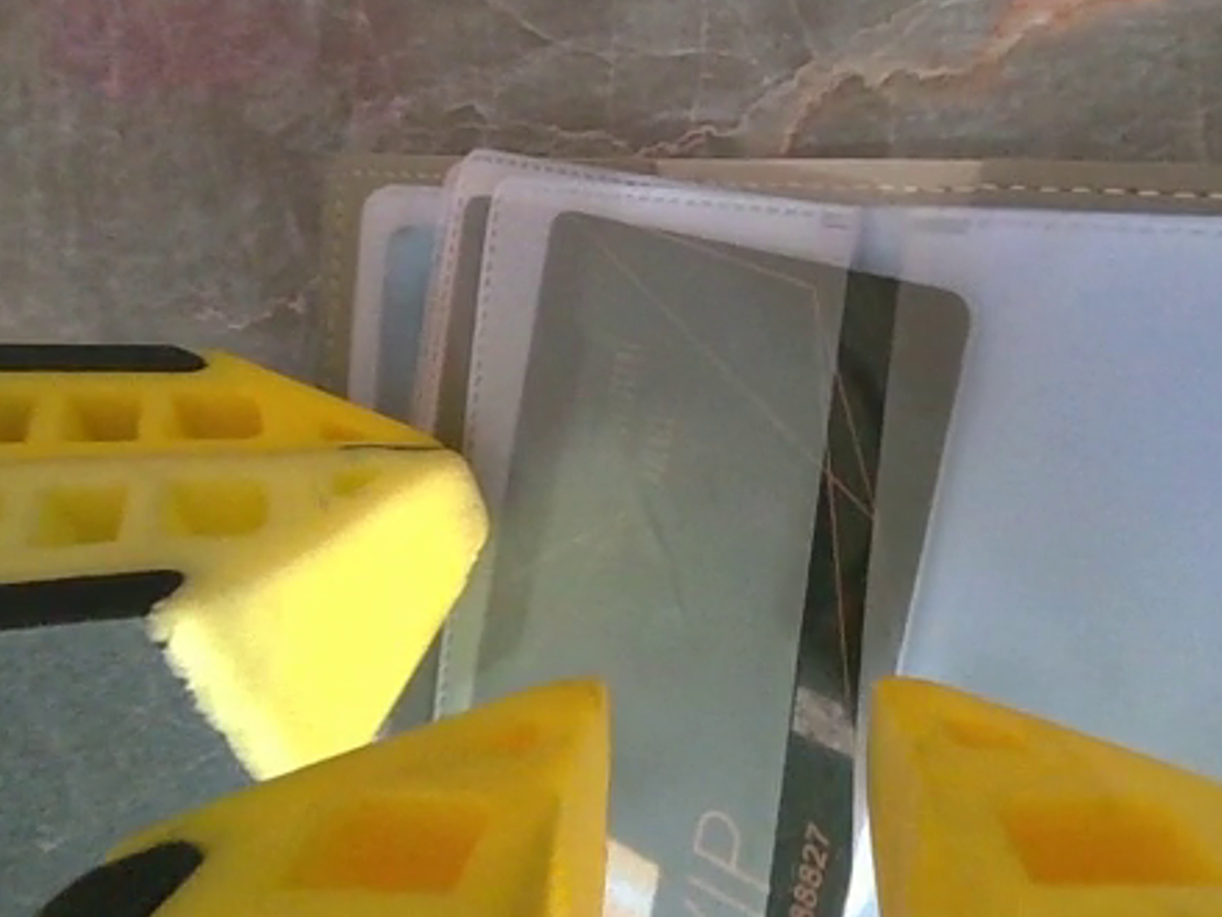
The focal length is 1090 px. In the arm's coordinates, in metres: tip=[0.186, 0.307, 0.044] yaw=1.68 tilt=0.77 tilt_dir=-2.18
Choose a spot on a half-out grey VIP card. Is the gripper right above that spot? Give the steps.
Half-out grey VIP card: at (673, 415)
Where the gripper would land: (859, 673)
Error right in the image ≈ -0.022 m
Error up in the image ≈ 0.026 m
Image right, in the arm's axes = (cos(yaw), sin(yaw)) = (cos(1.68), sin(1.68)) = (-0.109, 0.994)
Image up, in the arm's axes = (-sin(yaw), cos(yaw)) = (-0.994, -0.109)
Move = error right × image right + error up × image up = -0.022 × (-0.109, 0.994) + 0.026 × (-0.994, -0.109) = (-0.023, -0.025) m
Goal = tip + move = (0.186, 0.307) + (-0.023, -0.025) = (0.163, 0.282) m
Length of the move = √((-0.023)² + (-0.025)²) = 0.034 m
Lined up (within 0.02 m)? 0.034 ≥ 0.02, so no
